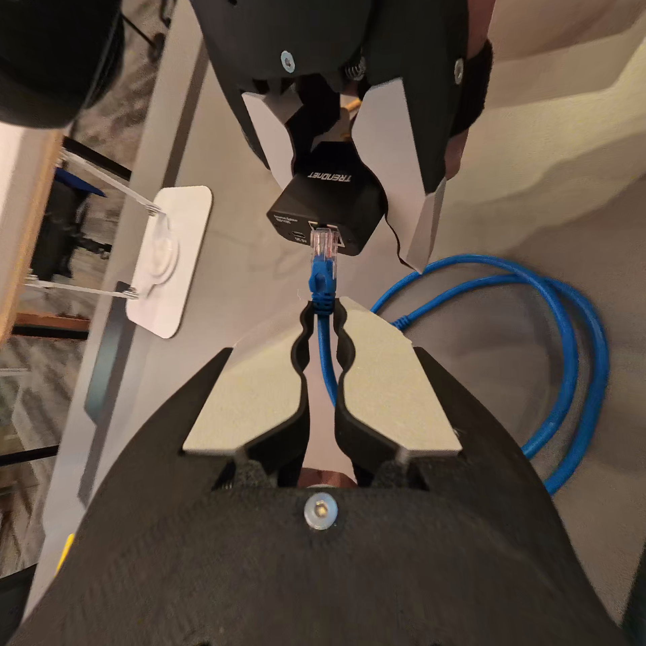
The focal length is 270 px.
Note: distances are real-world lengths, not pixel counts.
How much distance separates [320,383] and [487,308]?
0.147m

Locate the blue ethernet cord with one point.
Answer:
(573, 349)

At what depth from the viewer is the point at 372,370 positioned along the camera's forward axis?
0.278ft

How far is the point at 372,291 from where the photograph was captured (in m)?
0.234

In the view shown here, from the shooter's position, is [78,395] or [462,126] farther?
[78,395]

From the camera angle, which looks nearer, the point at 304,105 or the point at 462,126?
the point at 462,126

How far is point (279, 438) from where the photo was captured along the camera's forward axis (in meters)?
0.067

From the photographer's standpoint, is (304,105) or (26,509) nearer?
(304,105)

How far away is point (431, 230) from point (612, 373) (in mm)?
132

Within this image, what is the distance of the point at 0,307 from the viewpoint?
267 mm

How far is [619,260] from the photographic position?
15.5cm

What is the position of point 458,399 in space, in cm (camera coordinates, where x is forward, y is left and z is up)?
(7.5, -3.7, -2.1)

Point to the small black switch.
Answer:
(325, 206)

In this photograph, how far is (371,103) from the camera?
0.093 meters

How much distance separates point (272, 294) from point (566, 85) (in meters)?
0.276

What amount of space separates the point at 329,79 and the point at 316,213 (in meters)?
0.045

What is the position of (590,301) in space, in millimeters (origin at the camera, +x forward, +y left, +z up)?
(159, -157, 13)

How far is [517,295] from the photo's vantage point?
0.179 metres

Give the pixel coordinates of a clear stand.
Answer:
[168,258]

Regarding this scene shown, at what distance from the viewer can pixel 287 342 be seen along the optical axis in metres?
0.096
